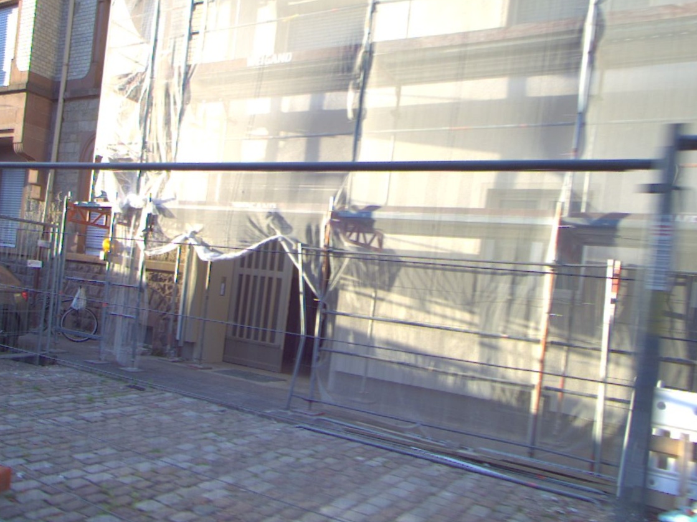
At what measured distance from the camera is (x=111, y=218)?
1042 centimetres

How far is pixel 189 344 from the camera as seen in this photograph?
10.8m

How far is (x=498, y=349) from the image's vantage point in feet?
26.8

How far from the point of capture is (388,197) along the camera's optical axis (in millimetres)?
8747

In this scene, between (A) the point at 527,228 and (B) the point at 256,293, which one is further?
(B) the point at 256,293

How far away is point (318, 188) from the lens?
9928 mm

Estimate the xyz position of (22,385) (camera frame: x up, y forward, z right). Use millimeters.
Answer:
(-1408, 6870, -3850)

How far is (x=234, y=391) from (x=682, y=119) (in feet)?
24.1

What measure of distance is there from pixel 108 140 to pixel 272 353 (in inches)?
175

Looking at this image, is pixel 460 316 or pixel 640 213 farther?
pixel 460 316

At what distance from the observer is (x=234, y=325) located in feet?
36.7

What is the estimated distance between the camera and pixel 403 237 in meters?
8.95

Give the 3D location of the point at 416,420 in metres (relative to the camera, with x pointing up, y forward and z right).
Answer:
(-1.69, 6.71, 0.74)

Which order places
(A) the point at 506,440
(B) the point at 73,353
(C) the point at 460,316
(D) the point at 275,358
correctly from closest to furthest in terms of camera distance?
(A) the point at 506,440, (C) the point at 460,316, (B) the point at 73,353, (D) the point at 275,358

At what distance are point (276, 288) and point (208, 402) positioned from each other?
12.5 feet

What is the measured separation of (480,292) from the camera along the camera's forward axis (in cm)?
830

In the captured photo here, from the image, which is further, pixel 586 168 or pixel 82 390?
pixel 82 390

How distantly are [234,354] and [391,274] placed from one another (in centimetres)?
374

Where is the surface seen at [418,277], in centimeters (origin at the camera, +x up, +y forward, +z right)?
(-24, 876, 97)

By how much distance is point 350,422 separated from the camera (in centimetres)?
709

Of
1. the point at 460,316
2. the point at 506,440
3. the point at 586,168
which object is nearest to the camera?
the point at 586,168

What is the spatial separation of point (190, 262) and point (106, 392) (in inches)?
144

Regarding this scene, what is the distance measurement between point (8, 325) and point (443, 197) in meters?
6.14
